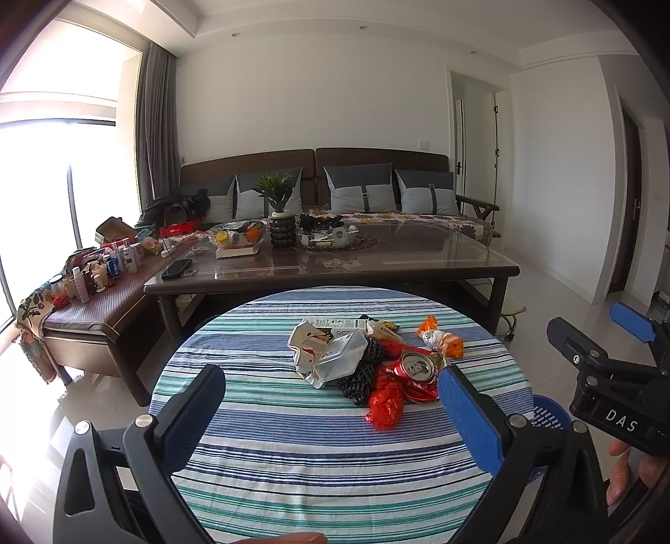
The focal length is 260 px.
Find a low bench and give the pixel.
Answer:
(83, 301)

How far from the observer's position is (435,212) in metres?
2.009

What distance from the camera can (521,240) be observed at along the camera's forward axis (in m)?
2.287

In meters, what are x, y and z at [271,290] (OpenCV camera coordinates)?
(-0.167, 0.004, 0.717)

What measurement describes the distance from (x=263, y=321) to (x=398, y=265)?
1.435ft

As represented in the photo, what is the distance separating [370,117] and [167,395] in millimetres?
2467

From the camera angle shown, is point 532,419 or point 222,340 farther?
point 222,340

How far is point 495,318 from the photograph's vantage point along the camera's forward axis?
0.858 metres

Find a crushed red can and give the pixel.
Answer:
(414, 375)

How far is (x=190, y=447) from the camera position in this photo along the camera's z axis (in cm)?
7.1

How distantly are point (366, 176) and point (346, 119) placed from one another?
2.009ft

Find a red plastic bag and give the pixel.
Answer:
[385, 402]

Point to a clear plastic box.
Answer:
(339, 358)

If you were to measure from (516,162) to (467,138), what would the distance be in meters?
0.911

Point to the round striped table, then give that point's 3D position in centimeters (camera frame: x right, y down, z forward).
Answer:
(292,460), at (-4.7, 21.0, 26.3)

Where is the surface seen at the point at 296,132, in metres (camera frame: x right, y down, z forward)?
(-0.311, -1.410, 1.987)

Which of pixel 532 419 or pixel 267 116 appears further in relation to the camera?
pixel 267 116

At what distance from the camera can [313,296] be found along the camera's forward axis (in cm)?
66.6

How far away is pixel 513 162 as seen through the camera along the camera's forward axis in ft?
6.931

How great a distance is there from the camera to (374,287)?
73.5 cm

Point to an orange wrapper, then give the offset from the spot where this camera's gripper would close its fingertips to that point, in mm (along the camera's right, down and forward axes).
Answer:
(444, 342), offset (206, 61, 296)

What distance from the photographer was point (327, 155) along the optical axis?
2.028 m

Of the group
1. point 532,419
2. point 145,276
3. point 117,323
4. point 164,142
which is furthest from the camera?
point 164,142
